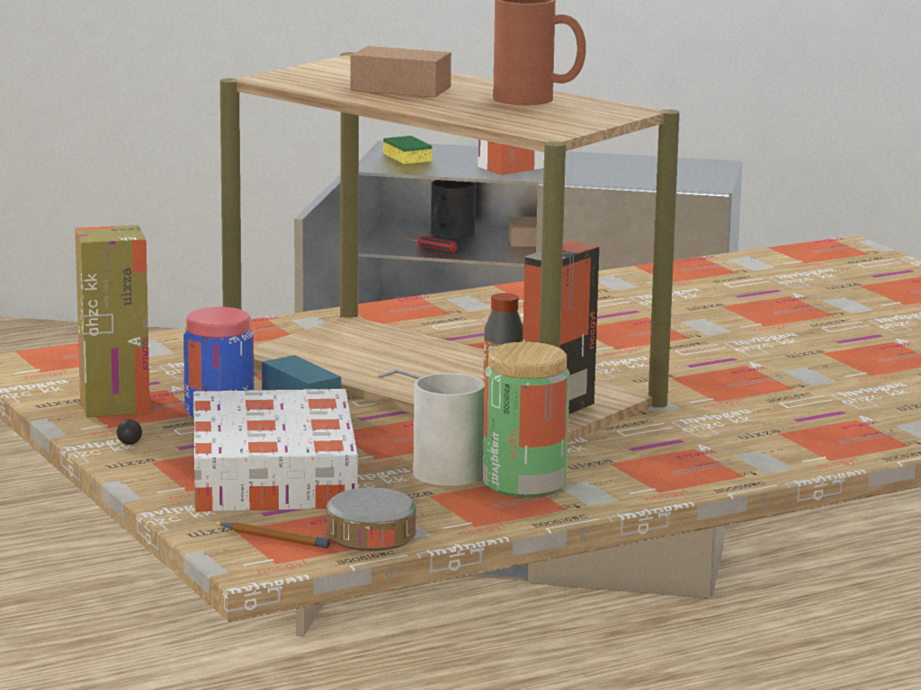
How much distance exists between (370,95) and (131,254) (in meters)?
0.313

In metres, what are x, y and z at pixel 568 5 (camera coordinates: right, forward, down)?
(0.233, 5.680, -0.731)

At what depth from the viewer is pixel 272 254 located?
235.02 inches

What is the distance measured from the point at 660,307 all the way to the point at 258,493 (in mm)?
538

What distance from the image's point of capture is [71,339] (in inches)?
235.21

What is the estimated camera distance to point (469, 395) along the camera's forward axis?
263.5cm

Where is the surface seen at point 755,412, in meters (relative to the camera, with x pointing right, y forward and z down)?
(0.323, 2.888, 0.074)

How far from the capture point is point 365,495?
2.529 meters

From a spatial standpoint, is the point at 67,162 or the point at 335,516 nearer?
the point at 335,516

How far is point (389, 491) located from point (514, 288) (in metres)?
0.833

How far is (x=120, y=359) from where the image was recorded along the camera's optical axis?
9.278ft

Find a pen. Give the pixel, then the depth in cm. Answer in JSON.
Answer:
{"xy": [277, 534], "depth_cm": 250.7}

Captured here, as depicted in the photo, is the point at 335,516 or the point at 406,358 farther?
the point at 406,358

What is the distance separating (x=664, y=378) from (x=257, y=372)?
46.6 centimetres

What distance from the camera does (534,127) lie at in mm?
2729

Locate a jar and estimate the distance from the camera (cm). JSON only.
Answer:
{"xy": [217, 352], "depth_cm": 280.0}

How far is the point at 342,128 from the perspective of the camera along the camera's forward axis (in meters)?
3.099

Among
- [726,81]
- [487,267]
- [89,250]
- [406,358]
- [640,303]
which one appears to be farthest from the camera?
[726,81]

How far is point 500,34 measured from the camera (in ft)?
9.247
